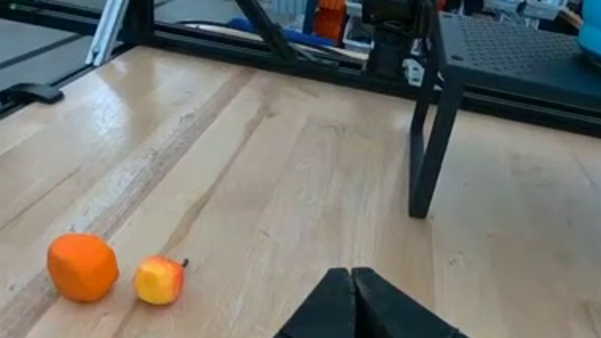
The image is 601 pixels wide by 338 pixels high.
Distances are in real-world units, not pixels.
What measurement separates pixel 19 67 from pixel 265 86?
273.3cm

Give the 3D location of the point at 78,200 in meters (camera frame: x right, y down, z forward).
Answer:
(-0.176, 0.025, 0.406)

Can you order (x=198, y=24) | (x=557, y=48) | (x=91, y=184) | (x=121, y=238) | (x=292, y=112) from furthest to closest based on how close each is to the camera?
(x=198, y=24), (x=292, y=112), (x=557, y=48), (x=91, y=184), (x=121, y=238)

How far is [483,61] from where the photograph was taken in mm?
414

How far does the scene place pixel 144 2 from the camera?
0.739 metres

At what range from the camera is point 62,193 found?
1.344 feet

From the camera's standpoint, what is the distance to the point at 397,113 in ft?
2.219

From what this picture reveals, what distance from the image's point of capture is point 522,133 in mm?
682

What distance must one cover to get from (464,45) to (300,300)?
0.265m

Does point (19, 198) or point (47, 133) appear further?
point (47, 133)

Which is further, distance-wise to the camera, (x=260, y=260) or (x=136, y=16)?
(x=136, y=16)

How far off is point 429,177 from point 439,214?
0.052 metres

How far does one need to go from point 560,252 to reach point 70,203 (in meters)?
0.409

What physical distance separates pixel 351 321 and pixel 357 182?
421 millimetres

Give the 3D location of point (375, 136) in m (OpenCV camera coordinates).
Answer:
(0.087, -0.037, 0.603)

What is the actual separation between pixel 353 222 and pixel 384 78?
0.346 meters

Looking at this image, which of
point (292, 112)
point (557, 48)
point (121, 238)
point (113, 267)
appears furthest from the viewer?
point (292, 112)

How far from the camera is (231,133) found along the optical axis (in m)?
0.552

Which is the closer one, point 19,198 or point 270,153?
point 19,198

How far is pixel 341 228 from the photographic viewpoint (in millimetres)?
424

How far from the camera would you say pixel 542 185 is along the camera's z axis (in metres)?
0.552

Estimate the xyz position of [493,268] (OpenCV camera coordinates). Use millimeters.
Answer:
(153, 80, 405)

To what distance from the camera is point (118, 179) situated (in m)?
0.441
